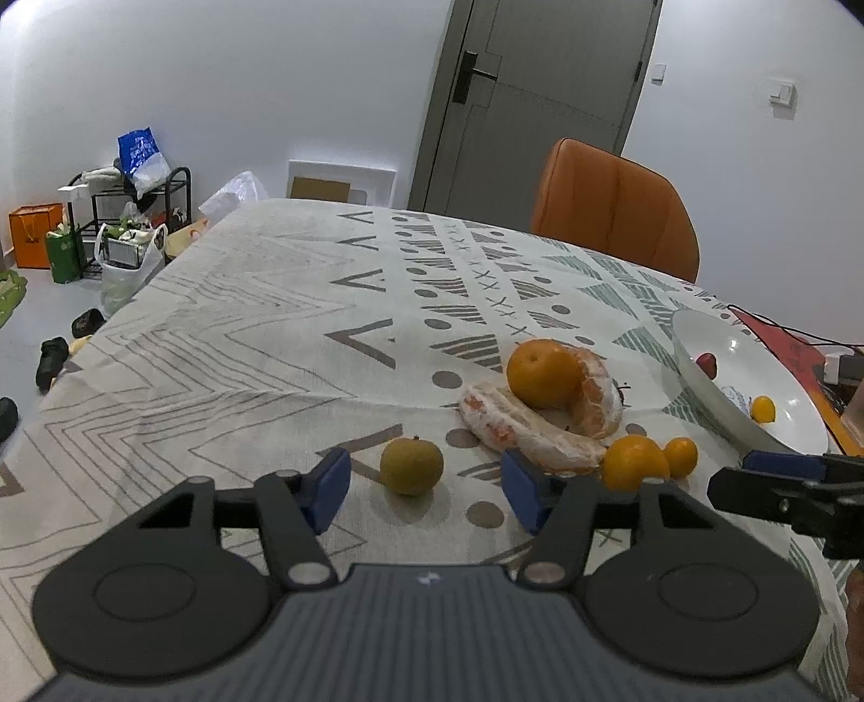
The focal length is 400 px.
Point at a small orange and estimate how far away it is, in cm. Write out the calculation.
Position in the image: (544, 373)
Edge pixels: (512, 354), (575, 392)
Apparent span = sqrt((575 - 512)^2 + (392 - 354)^2) = 74 px
Physical span ≈ 4.3 cm
Depth = focal length * physical span / apparent span = 400 * 4.3 / 74 = 23.2 cm
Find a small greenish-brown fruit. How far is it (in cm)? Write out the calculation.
Position in the image: (412, 464)
Edge pixels: (379, 466), (443, 466)
Apparent span = 443 - 379 = 64 px
Physical span ≈ 2.7 cm
Depth = focal length * physical span / apparent span = 400 * 2.7 / 64 = 16.9 cm
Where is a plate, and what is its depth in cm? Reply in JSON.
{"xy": [748, 371], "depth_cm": 32.5}
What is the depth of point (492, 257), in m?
0.41
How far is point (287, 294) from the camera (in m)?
0.27
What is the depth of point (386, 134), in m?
1.42
